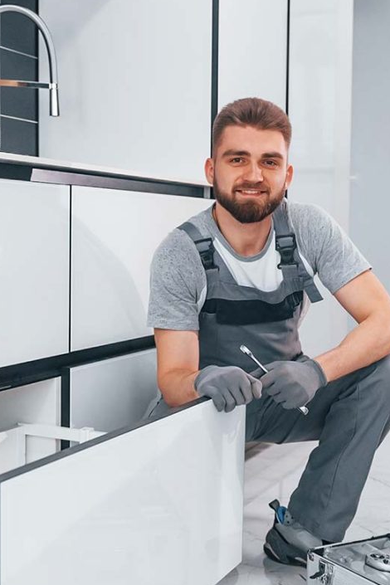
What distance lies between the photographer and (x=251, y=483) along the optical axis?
2374 millimetres

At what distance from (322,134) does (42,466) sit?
88.5 inches

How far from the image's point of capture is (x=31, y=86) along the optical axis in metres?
2.13

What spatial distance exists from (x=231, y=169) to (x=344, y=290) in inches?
13.3

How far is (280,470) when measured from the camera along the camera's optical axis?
2.52 m

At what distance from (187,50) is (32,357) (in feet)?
3.53

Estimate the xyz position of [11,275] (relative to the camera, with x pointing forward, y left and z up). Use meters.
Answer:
(1.53, 0.32, 0.03)

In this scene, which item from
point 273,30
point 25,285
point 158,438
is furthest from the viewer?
point 273,30

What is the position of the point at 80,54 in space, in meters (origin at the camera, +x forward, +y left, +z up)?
(2.44, 0.31, 0.65)

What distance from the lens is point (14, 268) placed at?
1.54m

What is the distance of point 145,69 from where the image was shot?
7.79 feet

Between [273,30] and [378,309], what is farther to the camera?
[273,30]

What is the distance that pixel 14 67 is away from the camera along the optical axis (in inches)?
96.0

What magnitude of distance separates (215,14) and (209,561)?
4.80 ft

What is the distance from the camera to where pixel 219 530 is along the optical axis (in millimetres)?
1431

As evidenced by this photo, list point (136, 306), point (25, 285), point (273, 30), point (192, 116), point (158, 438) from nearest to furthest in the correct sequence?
point (158, 438), point (25, 285), point (136, 306), point (192, 116), point (273, 30)

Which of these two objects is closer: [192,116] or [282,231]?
[282,231]

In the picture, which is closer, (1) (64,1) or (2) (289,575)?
(2) (289,575)

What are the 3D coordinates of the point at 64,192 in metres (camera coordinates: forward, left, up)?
(1.67, 0.24, 0.19)

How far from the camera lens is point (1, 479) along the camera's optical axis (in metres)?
0.89

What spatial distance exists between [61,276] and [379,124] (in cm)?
338

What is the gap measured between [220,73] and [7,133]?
1.94ft

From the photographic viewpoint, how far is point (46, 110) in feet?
8.20
